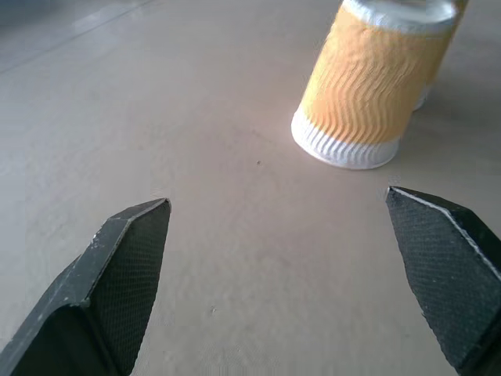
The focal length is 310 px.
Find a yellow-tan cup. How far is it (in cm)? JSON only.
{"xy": [380, 52], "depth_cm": 14.8}
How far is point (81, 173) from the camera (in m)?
0.174
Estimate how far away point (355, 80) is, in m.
0.161
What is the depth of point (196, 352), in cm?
12.8
